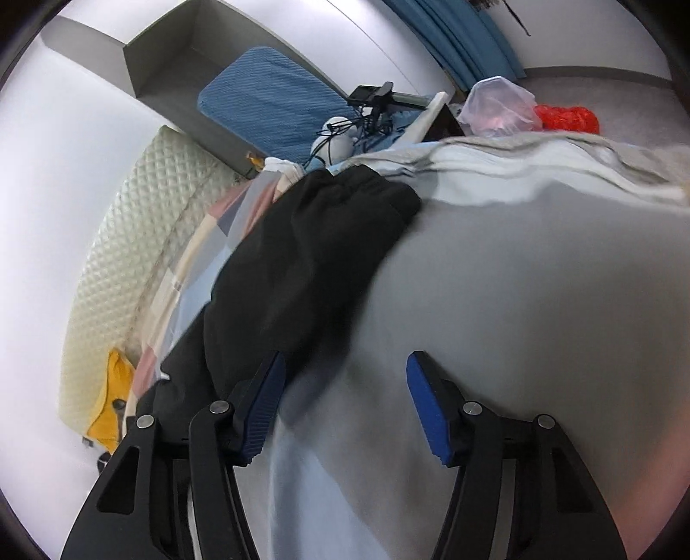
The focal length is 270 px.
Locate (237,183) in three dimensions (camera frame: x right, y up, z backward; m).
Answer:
(-0.463, 0.458, -1.047)

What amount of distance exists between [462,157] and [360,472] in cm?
18.9

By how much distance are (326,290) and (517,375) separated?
0.330 feet

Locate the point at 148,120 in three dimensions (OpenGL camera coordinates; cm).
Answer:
(-89.6, 77.3, -79.4)

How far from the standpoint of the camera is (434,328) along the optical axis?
107 millimetres

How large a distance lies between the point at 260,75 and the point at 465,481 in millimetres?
967

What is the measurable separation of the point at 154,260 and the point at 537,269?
121.4 cm

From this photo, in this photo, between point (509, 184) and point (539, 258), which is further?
point (509, 184)

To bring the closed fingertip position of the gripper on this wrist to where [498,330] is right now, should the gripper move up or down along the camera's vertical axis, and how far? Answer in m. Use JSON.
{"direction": "up", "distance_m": 0.020}

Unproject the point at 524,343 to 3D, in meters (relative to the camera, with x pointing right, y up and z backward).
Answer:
(0.066, -0.020, -0.078)

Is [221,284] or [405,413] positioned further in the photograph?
[221,284]

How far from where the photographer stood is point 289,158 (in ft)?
2.38

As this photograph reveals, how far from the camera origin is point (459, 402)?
0.07 meters

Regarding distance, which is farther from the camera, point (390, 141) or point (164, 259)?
point (164, 259)

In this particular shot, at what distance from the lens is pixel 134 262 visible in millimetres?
873

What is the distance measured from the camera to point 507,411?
0.07 metres

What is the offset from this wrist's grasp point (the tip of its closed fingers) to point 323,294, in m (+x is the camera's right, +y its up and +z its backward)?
(-0.011, 0.033, -0.011)

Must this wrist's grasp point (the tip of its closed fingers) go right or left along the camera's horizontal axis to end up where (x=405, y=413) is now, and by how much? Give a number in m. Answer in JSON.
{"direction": "right", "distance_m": 0.026}

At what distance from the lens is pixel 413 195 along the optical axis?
0.477ft

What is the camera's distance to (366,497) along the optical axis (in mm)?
92

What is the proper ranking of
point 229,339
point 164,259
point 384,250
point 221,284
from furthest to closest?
point 164,259
point 221,284
point 229,339
point 384,250

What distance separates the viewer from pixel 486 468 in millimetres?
46

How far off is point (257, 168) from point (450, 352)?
1108mm

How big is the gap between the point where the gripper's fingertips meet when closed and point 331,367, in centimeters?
1.7

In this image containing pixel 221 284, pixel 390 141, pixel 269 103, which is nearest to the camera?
pixel 221 284

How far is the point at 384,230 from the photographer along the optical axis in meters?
0.14

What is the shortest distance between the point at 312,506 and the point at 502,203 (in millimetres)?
184
